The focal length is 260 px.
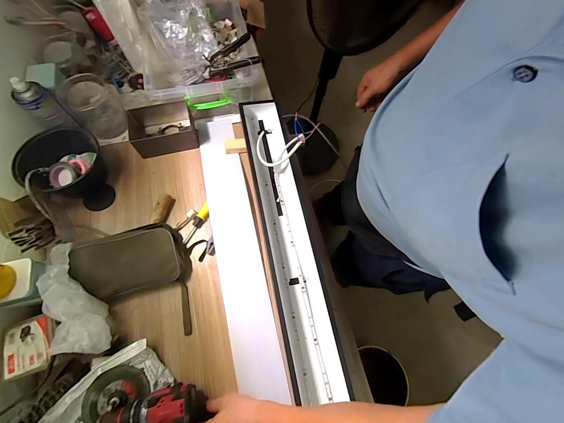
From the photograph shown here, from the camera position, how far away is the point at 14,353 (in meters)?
0.428

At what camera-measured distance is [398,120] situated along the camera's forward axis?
30.8cm

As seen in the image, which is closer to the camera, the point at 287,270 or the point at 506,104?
the point at 506,104

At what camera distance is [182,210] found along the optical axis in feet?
2.014

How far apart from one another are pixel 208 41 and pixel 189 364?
2.689ft

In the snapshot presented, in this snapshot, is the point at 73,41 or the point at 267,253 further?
the point at 73,41

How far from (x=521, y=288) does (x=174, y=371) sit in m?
0.542

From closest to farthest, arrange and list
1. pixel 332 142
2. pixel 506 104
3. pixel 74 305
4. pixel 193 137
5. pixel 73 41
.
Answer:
pixel 506 104, pixel 74 305, pixel 193 137, pixel 73 41, pixel 332 142

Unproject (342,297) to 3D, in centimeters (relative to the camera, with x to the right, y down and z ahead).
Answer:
(29.4, 41.9, 125.0)

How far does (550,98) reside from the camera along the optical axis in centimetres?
15.9

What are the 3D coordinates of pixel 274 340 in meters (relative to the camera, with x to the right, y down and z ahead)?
(-0.014, 0.246, 0.489)

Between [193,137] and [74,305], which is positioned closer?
[74,305]

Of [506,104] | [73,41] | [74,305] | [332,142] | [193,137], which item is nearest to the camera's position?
[506,104]

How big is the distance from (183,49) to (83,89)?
285mm

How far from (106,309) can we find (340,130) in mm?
1505

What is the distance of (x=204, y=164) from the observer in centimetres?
66.8

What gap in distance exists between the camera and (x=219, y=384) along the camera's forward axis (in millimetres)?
478

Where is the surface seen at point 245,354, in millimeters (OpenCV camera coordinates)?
(-66, 263, 470)

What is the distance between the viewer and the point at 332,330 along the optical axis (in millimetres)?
486

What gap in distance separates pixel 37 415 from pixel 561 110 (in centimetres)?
71.8

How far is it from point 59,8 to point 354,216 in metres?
0.982

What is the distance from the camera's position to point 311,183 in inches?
58.17

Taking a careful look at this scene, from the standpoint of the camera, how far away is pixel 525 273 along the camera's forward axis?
171 millimetres
